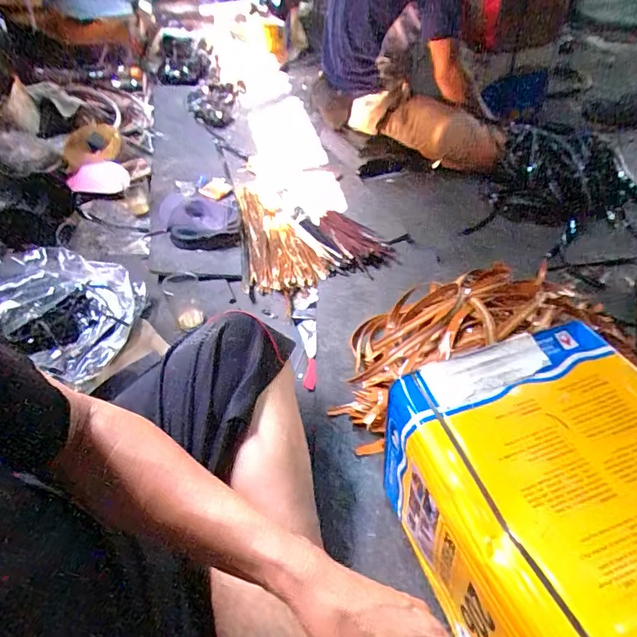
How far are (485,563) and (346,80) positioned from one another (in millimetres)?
2209

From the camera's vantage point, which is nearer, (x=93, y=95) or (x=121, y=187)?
(x=121, y=187)

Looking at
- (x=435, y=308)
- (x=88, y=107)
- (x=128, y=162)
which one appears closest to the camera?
(x=435, y=308)

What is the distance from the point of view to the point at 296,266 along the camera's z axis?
100.3 centimetres

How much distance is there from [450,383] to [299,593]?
0.776 ft

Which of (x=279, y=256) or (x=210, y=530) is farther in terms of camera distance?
(x=279, y=256)

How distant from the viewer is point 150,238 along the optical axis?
1128mm

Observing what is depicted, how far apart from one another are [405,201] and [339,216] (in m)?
0.188

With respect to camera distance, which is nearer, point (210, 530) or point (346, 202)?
point (210, 530)

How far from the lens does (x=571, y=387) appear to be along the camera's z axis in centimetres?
43.4

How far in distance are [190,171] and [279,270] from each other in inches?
25.86

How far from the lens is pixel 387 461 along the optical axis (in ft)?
1.716

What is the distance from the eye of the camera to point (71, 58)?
170.0 centimetres

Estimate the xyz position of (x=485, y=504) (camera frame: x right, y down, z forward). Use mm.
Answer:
(132, 147, 357)

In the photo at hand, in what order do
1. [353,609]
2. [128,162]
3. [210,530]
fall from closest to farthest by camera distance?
[353,609] → [210,530] → [128,162]

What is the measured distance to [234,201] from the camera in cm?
128.7

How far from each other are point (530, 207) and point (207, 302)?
803 millimetres

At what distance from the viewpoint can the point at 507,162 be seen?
121.1cm

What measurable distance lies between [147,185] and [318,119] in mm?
773

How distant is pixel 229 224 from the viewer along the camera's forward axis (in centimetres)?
111.7

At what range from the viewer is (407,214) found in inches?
47.27

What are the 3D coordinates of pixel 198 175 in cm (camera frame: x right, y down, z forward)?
(-36.8, -44.0, 138.7)

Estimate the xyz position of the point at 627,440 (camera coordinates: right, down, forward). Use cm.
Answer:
(26.7, 10.5, 39.0)
